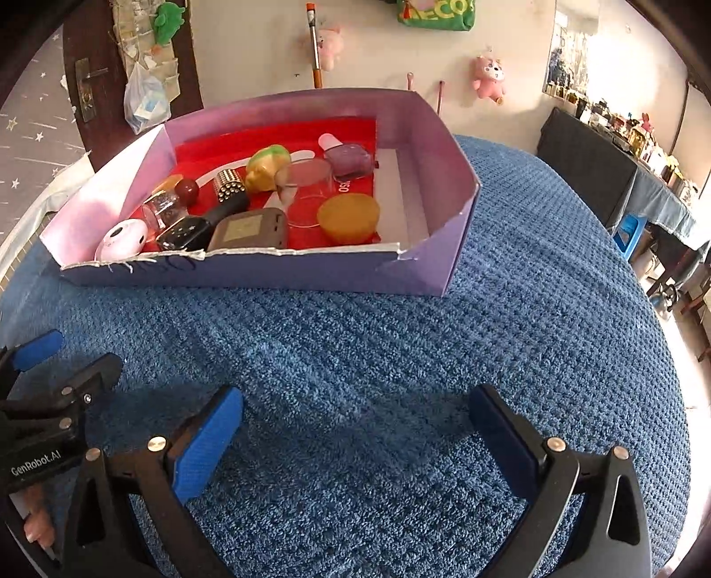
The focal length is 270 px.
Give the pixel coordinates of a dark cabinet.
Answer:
(587, 160)

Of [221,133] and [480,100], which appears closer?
[221,133]

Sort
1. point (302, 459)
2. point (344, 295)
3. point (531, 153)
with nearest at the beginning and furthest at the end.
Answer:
point (302, 459) → point (344, 295) → point (531, 153)

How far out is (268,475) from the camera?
9.1cm

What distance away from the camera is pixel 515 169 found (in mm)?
258

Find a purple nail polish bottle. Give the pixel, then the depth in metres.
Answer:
[349, 158], 0.199 metres

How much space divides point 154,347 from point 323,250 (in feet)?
0.368

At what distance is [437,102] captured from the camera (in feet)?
3.184

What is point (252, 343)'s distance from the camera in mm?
125

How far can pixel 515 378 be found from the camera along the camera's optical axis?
0.370 ft

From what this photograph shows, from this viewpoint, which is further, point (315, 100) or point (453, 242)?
point (315, 100)

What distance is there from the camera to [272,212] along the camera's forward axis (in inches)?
6.18

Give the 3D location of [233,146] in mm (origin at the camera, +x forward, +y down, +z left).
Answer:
(254, -190, 144)

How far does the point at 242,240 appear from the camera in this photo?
140 mm

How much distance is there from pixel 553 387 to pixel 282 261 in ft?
0.477

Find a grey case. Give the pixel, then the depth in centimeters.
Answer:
(249, 231), 14.5 centimeters

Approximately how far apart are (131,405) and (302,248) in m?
0.138

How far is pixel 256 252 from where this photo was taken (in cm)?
10.8

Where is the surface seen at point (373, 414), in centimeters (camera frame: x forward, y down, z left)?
(10.6, 4.3, -0.7)

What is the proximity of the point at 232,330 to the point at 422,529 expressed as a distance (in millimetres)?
127
